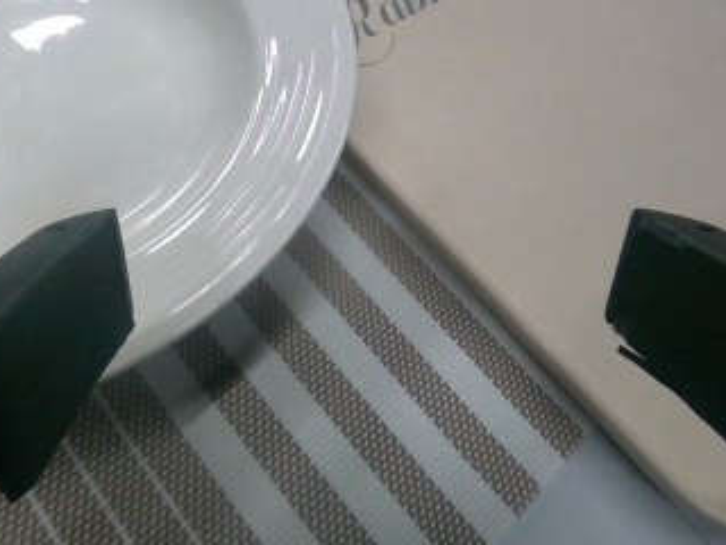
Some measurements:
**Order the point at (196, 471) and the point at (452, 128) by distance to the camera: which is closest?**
the point at (196, 471)

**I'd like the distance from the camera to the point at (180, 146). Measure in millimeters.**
156 mm

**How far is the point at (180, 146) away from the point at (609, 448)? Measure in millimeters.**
163 mm

